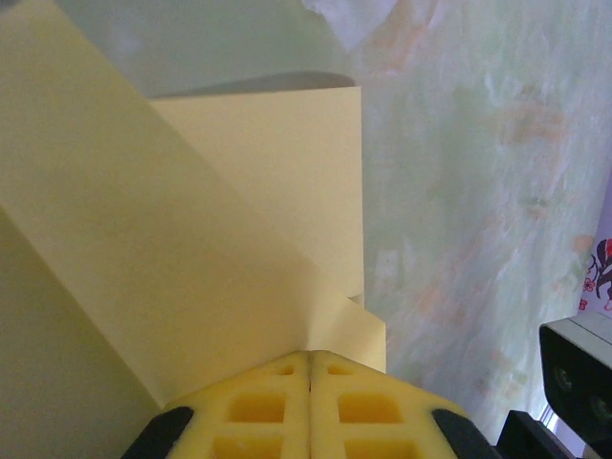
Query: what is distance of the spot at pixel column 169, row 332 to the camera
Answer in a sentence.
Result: That's 6.4 centimeters.
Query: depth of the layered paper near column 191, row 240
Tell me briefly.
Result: Close to 6.4 centimeters.
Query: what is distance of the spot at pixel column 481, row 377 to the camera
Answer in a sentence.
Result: That's 22.4 centimeters.
